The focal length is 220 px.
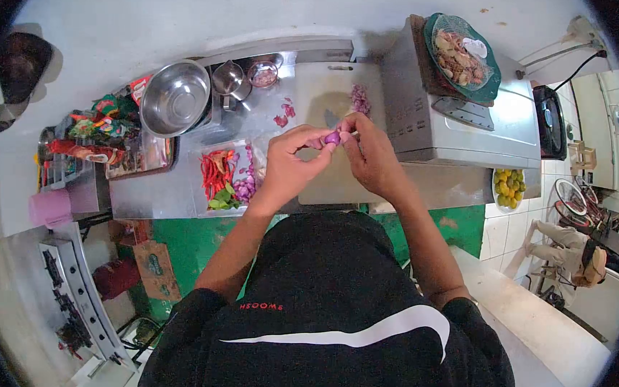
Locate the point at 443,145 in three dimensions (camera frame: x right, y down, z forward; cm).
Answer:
(27.1, -9.8, 38.1)

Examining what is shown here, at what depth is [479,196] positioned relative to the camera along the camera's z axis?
2.162ft

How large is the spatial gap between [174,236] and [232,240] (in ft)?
4.64

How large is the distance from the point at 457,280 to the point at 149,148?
95.4 cm

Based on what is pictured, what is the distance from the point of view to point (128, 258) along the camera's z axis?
1363mm

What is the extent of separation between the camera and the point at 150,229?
139.0 cm

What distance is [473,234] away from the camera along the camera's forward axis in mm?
1524

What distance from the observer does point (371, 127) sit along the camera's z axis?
0.963 feet

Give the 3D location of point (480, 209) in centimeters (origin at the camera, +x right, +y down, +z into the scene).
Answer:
(149.0, 12.4, 150.2)

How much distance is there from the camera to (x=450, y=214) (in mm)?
1530

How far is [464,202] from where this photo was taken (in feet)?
2.19

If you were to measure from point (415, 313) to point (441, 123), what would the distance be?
1.158 ft

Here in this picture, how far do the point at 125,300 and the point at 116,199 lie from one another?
4.917ft

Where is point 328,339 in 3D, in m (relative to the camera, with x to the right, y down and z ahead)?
(0.019, 0.143, 0.184)

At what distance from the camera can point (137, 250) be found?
137.2 cm

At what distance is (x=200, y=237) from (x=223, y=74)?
1.24 meters

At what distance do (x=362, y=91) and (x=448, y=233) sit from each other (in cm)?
149.5

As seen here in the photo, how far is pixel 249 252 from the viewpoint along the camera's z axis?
368 millimetres
